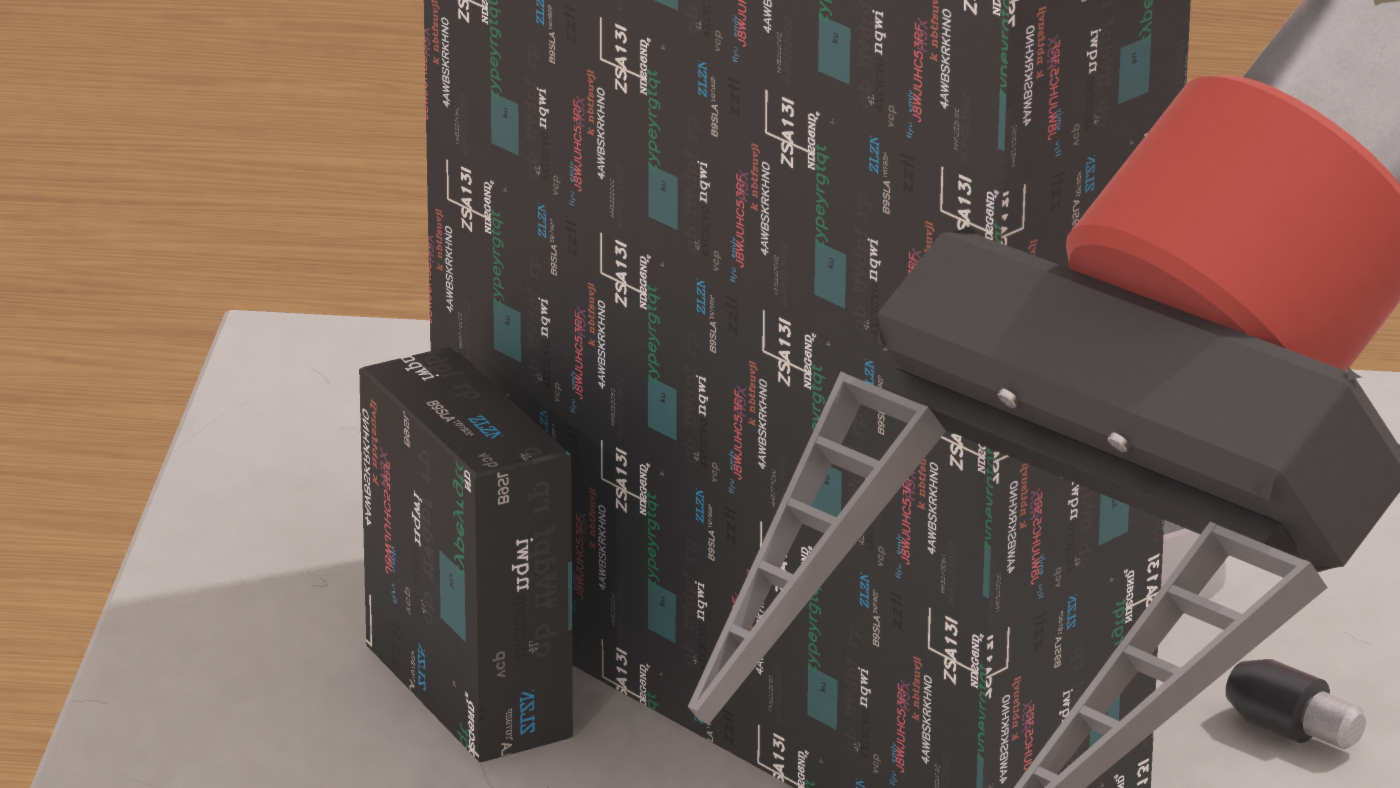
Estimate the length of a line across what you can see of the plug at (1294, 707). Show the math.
True size ≈ 1.7 cm
Edge pixels: (1283, 736), (1308, 674)
Size in the image = √((1308 − 1283)² + (736 − 674)²) = 67 px
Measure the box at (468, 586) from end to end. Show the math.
True size ≈ 10.1 cm
Edge pixels: (463, 357), (473, 755)
Size in the image = √((473 − 463)² + (755 − 357)²) = 398 px
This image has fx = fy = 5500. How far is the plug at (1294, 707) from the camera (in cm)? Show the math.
Distance from the camera = focal length × true size / size in the image = 5500 × 1.7 / 67 = 139.6 cm
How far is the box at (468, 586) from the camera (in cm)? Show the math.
Distance from the camera = focal length × true size / size in the image = 5500 × 10.1 / 398 = 139.6 cm
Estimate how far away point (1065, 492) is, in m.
1.30
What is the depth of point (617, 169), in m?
1.34
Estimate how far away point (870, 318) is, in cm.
129.2
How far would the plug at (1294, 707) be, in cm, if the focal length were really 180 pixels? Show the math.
Distance from the camera = focal length × true size / size in the image = 180 × 1.7 / 67 = 4.6 cm
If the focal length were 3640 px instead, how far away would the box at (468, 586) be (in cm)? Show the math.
Distance from the camera = focal length × true size / size in the image = 3640 × 10.1 / 398 = 92.4 cm
